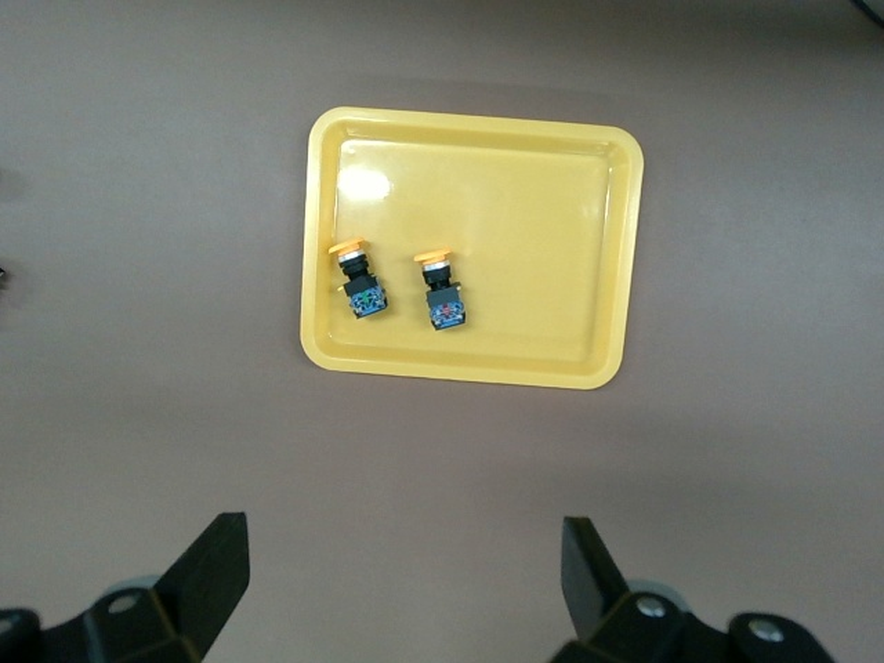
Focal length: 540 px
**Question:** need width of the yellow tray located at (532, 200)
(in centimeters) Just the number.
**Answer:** 33.4

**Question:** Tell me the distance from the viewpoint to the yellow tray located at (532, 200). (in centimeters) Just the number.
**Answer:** 56.2

